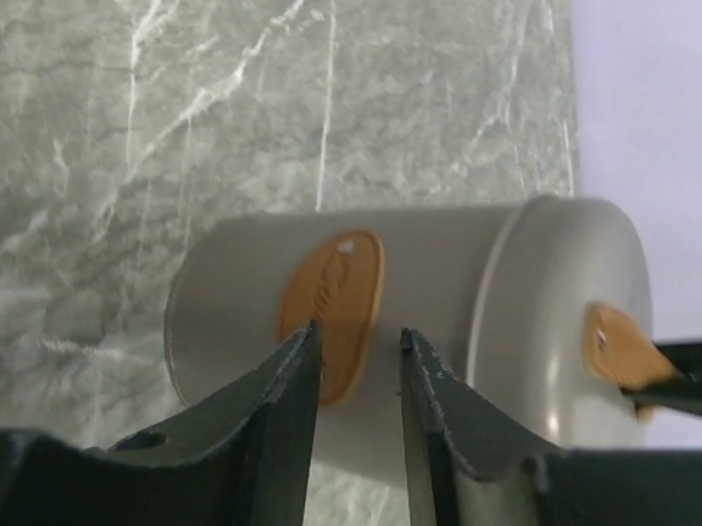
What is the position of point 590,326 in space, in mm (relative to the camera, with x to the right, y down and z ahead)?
(62, 17, 142)

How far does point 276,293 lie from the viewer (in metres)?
0.194

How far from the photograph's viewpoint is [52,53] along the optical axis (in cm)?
19.7

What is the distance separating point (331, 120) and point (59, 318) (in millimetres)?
167

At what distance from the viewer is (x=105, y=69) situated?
0.210 m

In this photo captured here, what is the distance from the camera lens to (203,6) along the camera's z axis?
9.51 inches

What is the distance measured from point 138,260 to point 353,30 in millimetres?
179

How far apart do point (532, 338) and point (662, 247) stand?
58.7 centimetres

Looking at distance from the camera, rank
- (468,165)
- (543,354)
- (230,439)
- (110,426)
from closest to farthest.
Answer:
(230,439) → (543,354) → (110,426) → (468,165)

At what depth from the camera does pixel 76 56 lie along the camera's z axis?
0.203 metres

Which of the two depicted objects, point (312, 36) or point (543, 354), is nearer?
point (543, 354)

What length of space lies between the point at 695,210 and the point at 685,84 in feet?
0.445

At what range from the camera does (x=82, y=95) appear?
204 mm

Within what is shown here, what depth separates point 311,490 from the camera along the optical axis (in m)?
0.297

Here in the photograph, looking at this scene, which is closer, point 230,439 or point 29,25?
point 230,439

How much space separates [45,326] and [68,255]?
26 millimetres

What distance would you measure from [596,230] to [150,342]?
0.169 meters

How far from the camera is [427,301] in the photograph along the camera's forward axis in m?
0.152

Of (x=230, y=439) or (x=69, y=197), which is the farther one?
(x=69, y=197)

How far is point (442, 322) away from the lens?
5.77 inches

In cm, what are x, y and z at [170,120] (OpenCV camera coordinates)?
(-7.2, -5.7, 23.1)

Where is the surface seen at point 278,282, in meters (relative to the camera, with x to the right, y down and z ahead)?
(-0.025, 0.007, 0.196)

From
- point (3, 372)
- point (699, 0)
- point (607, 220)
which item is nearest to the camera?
point (607, 220)
